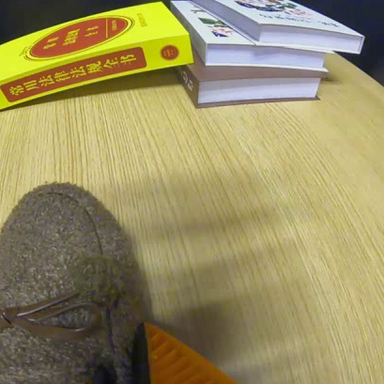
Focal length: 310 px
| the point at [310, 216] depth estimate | 226 millimeters |
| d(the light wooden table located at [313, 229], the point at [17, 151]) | 267 millimeters |
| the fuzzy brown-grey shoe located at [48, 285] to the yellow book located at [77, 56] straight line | 268 millimeters |
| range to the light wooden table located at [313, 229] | 218 millimeters |
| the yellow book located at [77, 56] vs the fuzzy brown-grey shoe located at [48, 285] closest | The fuzzy brown-grey shoe |
